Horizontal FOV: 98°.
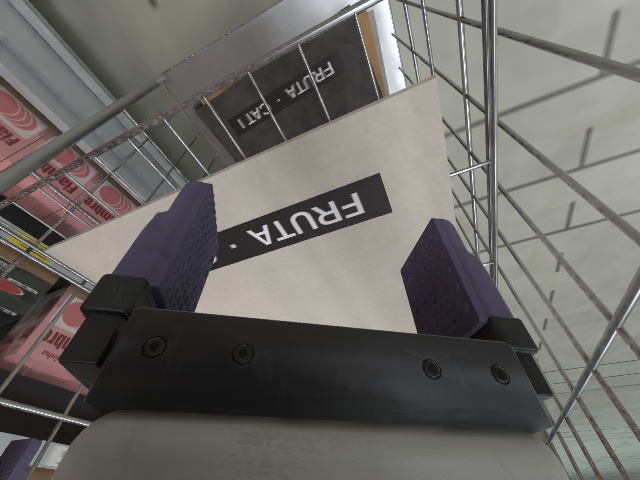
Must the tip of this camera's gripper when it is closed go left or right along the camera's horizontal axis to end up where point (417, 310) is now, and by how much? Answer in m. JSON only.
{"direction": "right", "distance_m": 0.044}

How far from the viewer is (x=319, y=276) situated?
1.410 feet

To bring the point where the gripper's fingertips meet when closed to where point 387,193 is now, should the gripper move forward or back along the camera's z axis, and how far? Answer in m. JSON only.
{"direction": "forward", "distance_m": 0.192}

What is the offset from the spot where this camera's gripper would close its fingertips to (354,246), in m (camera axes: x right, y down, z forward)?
(0.048, 0.012, 0.252)

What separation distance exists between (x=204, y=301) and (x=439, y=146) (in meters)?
0.427

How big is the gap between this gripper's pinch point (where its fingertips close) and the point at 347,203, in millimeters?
208

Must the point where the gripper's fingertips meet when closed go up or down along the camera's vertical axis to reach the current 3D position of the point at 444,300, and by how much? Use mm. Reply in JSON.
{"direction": "down", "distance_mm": 26}

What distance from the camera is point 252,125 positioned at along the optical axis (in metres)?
0.908

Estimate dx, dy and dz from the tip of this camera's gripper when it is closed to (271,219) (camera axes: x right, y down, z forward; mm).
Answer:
(-61, -23, 219)

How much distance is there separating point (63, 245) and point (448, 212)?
1.703 ft

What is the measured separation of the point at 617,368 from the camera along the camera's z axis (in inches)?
109.37

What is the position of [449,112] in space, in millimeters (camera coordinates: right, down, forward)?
(507, -499, 1083)

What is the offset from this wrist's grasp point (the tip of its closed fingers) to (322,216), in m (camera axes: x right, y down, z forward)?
(0.003, -0.026, 0.216)

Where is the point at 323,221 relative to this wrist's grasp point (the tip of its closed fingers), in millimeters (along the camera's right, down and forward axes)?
(5, -20, 221)

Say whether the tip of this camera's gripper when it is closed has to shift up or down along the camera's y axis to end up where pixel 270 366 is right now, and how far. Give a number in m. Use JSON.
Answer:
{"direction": "down", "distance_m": 0.030}

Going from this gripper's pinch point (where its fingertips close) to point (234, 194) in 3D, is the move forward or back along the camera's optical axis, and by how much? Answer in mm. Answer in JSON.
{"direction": "forward", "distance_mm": 194}

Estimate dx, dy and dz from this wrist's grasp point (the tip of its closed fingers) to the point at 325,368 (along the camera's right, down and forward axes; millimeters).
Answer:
(1, 31, -71)

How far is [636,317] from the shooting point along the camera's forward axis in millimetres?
2114

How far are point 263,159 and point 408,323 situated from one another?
0.407 meters

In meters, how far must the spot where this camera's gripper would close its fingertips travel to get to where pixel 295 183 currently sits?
0.195
